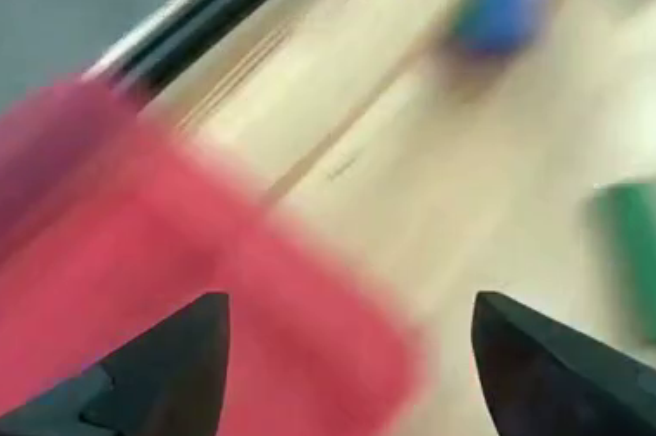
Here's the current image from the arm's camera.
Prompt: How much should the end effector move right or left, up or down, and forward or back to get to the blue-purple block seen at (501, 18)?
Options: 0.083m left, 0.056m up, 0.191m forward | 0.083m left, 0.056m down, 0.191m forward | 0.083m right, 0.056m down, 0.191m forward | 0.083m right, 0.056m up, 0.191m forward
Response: 0.083m right, 0.056m up, 0.191m forward

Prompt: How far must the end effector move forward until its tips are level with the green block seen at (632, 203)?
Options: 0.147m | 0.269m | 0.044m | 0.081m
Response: 0.147m

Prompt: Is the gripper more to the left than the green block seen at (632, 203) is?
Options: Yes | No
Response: Yes

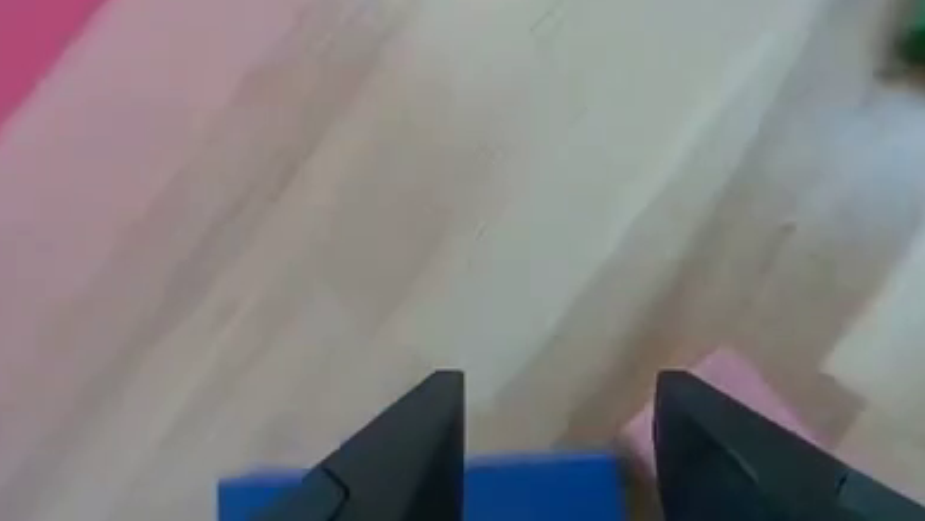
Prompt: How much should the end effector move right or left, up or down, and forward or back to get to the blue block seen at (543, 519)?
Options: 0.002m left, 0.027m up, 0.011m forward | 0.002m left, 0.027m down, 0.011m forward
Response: 0.002m left, 0.027m down, 0.011m forward

